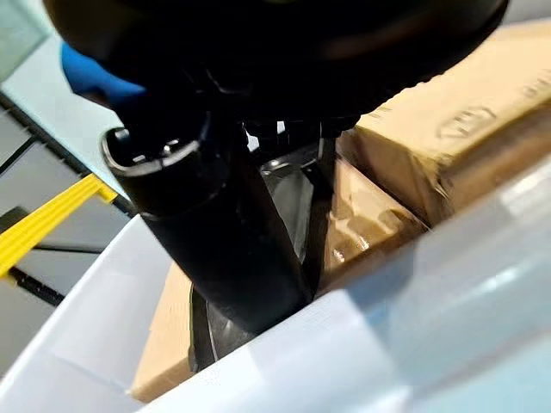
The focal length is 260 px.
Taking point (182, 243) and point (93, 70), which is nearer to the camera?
point (93, 70)

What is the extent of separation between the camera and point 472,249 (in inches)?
4.31

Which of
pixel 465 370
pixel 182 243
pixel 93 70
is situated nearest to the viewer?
pixel 93 70

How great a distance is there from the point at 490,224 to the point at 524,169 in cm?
3.4

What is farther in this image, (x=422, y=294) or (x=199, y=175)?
(x=422, y=294)

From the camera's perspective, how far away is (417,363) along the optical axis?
0.341ft

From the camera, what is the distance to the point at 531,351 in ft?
0.315

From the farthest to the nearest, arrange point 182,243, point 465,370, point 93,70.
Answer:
point 465,370 → point 182,243 → point 93,70

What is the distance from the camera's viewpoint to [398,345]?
0.106 meters

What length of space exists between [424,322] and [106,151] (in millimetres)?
126

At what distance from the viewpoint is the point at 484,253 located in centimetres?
10.6

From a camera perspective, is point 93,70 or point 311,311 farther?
point 311,311

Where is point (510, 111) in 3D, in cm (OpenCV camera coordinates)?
(10.6, -4.7, 11.6)

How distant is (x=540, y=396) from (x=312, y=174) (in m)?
0.136

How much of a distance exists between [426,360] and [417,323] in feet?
0.046

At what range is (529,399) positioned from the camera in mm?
94

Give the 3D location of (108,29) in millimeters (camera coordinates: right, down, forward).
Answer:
(-28, -31, 44)

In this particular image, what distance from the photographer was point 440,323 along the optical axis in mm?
104

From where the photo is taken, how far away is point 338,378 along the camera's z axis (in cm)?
11.0

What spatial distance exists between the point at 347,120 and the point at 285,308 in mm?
77

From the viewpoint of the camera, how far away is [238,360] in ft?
0.424

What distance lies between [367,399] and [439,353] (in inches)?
1.36

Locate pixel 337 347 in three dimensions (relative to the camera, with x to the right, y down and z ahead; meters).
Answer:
(0.027, 0.057, 0.113)
